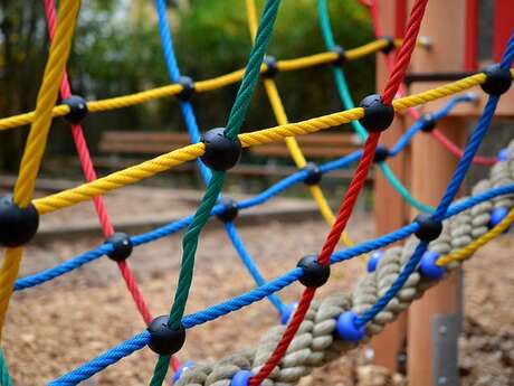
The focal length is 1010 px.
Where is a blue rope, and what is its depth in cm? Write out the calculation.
Pixel: (216, 210)
Edge pixels: (15, 288), (464, 96)
Span in pixels = √((464 − 15)² + (288 − 96)²) = 488 px
Physical span ≈ 104.6 cm
Distance = focal length × physical span ÷ span in pixels = 1010 × 104.6 ÷ 488 = 216.5 cm
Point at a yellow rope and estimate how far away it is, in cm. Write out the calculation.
Pixel: (245, 140)
Edge pixels: (34, 200), (513, 73)
Span in pixels = √((513 − 34)² + (200 − 73)²) = 496 px
Physical span ≈ 73.7 cm
Distance = focal length × physical span ÷ span in pixels = 1010 × 73.7 ÷ 496 = 150.1 cm
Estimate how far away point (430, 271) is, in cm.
195.1
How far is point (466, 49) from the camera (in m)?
2.298
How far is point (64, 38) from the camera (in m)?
1.350
